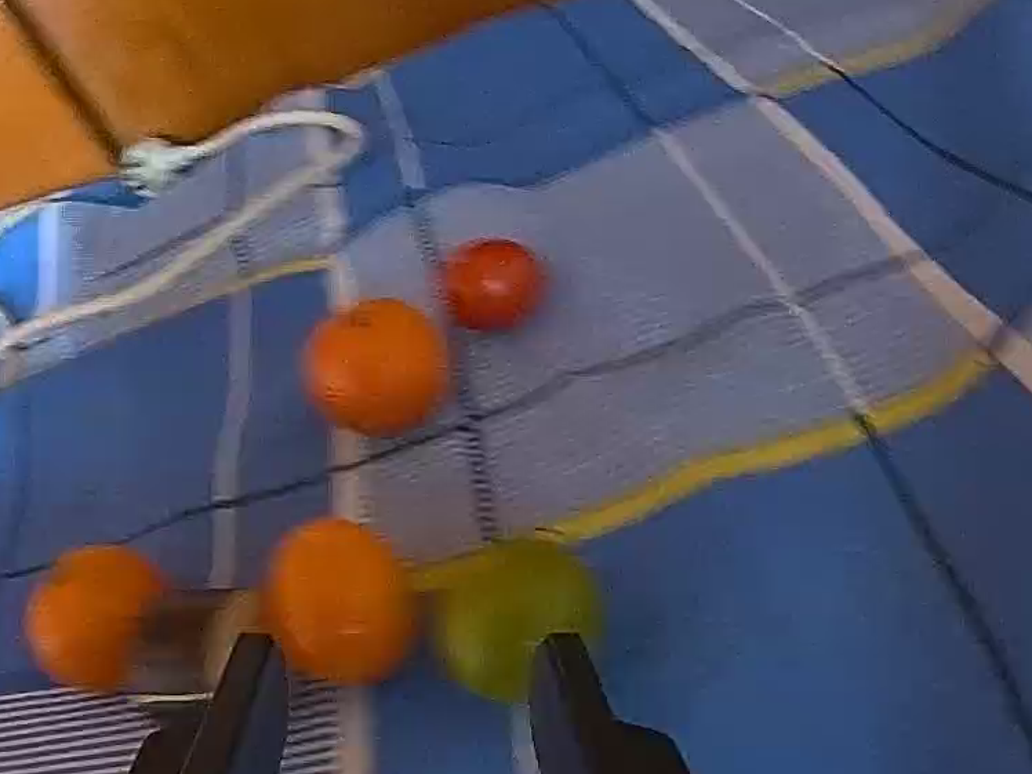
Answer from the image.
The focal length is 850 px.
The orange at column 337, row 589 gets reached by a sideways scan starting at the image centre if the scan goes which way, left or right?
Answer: left
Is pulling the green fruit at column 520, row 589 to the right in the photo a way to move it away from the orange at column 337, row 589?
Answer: yes
